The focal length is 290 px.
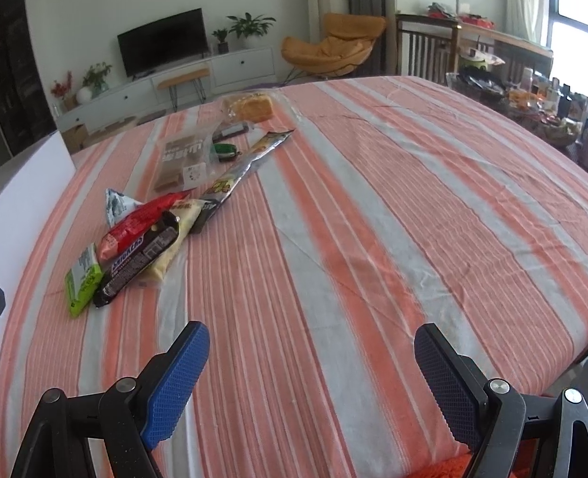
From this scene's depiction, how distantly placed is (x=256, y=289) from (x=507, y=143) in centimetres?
44.4

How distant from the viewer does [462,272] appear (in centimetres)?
20.1

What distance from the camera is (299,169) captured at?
33.6 centimetres

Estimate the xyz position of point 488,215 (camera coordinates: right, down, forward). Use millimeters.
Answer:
(195, -25, 245)

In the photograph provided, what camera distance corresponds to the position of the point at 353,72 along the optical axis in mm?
2285

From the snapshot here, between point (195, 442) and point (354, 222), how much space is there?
215 millimetres

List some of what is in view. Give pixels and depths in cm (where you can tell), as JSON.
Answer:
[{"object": "long dark-ended packet", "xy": [242, 165], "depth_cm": 32.3}, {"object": "green-and-white packet", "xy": [83, 280], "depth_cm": 20.9}, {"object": "cluttered side table", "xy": [548, 108]}, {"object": "red packet", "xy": [139, 221], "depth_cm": 26.4}]

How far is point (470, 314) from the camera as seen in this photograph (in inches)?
6.85

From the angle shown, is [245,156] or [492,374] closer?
[492,374]

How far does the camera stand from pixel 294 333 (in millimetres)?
185

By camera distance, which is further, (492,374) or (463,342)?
(463,342)

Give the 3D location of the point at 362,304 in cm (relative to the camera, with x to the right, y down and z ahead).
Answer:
(4.8, 4.6, 19.5)

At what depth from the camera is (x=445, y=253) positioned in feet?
0.72

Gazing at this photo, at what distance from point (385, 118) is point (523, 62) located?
290.4 centimetres

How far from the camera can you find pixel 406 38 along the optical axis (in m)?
1.84

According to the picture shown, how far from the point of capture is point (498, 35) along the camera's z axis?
4.296ft

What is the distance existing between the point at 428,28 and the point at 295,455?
2.56 metres

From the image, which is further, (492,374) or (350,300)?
(350,300)
